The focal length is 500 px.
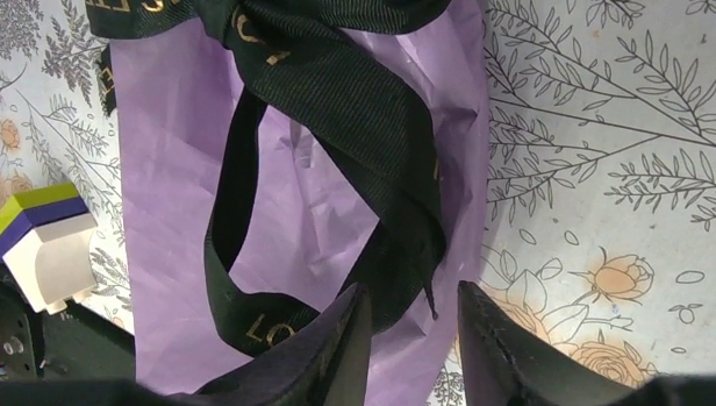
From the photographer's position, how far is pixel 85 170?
30.8 centimetres

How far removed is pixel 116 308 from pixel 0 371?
18.9 cm

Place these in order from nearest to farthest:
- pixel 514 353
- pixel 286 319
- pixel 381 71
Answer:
pixel 514 353
pixel 381 71
pixel 286 319

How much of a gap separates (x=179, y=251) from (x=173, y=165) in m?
0.034

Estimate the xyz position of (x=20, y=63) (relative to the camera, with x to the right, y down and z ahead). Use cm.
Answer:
(-18.9, -7.8, 31.1)

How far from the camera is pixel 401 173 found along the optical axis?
5.10 inches

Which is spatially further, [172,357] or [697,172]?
[172,357]

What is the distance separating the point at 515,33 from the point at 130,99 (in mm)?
126

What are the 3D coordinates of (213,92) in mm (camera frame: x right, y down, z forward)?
(-50, -39, 187)

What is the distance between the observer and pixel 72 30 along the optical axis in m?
0.279

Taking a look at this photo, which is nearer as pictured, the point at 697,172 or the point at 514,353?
the point at 514,353

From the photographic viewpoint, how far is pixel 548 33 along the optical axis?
0.157m

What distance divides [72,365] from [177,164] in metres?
0.268

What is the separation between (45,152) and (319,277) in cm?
22.0

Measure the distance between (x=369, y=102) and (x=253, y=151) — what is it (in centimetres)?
3.7

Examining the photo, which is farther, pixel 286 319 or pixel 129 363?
pixel 129 363

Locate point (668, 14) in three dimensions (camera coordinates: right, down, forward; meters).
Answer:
(0.090, -0.055, 0.138)

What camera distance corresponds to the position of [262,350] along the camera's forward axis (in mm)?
162

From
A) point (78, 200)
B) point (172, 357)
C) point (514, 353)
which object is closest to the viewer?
point (514, 353)

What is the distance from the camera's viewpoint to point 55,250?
30.5 centimetres

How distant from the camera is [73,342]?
1.210 ft

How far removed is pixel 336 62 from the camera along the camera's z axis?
0.130 meters

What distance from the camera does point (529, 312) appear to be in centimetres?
18.4
